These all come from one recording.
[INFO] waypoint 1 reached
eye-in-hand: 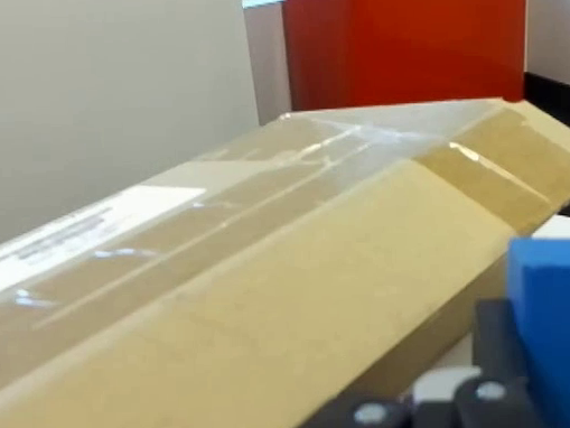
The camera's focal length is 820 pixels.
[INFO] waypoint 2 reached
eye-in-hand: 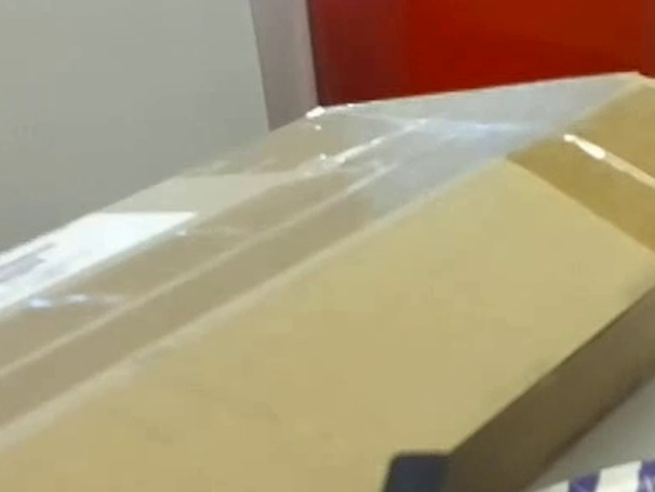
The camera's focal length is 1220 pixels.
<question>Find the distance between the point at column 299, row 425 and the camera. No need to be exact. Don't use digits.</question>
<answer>eighteen centimetres</answer>
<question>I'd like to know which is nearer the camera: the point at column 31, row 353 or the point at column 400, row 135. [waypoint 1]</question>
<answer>the point at column 31, row 353</answer>
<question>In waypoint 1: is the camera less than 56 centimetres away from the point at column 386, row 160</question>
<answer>yes</answer>
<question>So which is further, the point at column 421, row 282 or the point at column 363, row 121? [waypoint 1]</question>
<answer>the point at column 363, row 121</answer>
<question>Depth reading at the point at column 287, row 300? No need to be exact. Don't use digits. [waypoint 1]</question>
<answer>nineteen centimetres</answer>
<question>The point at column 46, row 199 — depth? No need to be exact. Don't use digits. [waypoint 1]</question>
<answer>one hundred forty-eight centimetres</answer>
